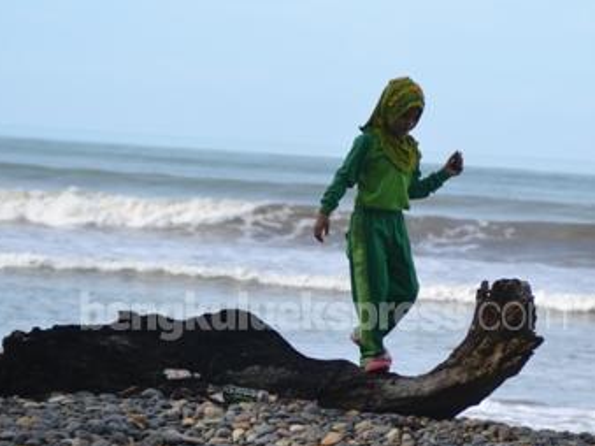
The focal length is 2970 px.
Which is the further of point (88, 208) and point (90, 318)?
point (88, 208)

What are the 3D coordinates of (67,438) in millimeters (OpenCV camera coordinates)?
(-1070, 1000, 13820)

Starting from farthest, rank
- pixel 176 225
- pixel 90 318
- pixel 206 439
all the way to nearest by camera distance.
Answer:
pixel 176 225, pixel 90 318, pixel 206 439

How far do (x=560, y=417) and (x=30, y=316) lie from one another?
813cm

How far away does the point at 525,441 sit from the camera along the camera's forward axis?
47.7 feet

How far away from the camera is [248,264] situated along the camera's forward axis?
3916 cm

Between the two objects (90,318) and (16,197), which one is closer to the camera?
(90,318)

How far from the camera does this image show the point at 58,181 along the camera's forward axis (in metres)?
72.3

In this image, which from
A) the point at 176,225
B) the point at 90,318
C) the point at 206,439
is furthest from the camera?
the point at 176,225

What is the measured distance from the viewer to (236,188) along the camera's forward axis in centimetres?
7455

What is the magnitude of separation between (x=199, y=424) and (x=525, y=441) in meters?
1.61

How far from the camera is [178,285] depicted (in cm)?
3311

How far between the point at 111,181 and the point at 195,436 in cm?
5955

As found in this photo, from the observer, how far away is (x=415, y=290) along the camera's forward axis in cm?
1670

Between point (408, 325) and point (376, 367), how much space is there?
1072cm

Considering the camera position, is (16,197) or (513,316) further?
(16,197)

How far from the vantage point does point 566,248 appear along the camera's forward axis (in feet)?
164

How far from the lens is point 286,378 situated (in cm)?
1596

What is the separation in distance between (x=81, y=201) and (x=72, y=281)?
2477cm

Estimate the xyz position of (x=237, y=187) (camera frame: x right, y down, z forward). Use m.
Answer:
(-1.52, -0.91, 75.49)

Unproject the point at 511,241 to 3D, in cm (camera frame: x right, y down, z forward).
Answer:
(371, 32, 5140)

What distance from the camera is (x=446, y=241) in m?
50.4

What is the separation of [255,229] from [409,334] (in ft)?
83.4
